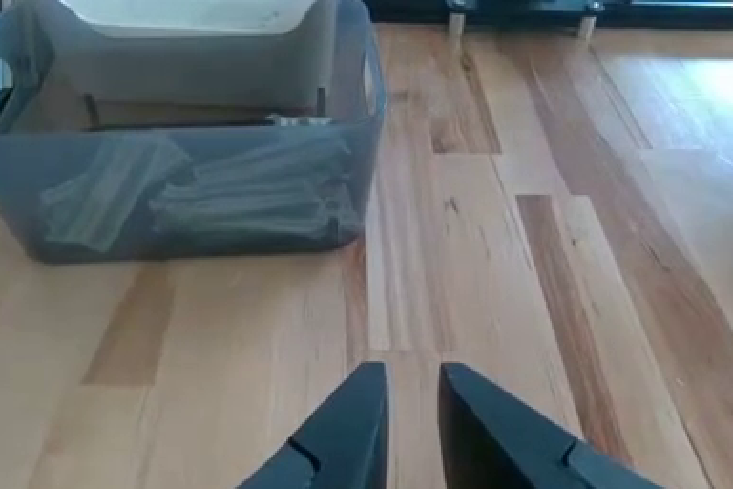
1. What advance is still needed to bring the fingertips level with the grey bin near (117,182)? In cm, please. Tell me briefly.
18.2 cm.
2. Based on this wrist cam shot, is the grey bin left of where the TCP is now? Yes or no?
yes
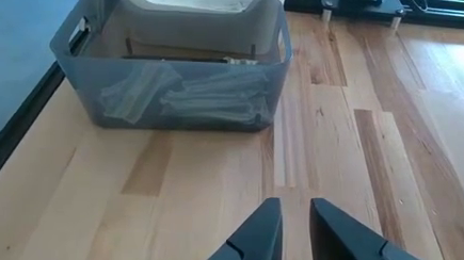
3. What advance is still needed to bring the fingertips level with the grey bin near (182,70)? In cm, please. Tell me briefly.
19.5 cm.
4. Based on this wrist cam shot, is the grey bin left of where the TCP is now? Yes or no?
yes
